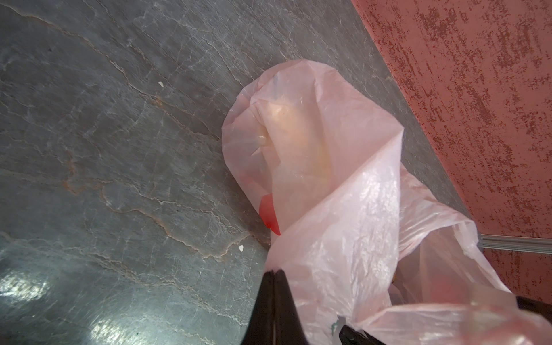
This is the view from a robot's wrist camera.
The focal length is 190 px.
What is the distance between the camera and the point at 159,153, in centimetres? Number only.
19.6
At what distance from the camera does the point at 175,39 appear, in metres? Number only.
0.223
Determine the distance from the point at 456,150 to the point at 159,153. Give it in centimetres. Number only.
77.5
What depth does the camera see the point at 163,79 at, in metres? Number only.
0.209
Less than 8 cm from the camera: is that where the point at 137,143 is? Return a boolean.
false
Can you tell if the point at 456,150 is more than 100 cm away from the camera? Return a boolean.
false
